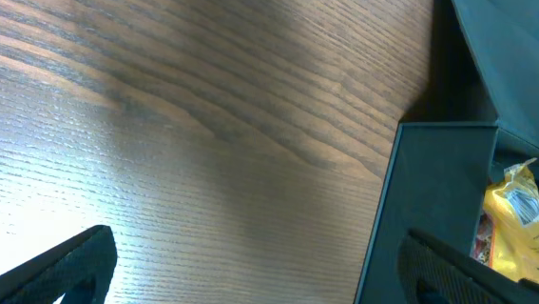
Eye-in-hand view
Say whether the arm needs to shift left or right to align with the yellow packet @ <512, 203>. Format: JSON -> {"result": "right"}
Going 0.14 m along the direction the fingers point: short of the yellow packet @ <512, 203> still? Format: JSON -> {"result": false}
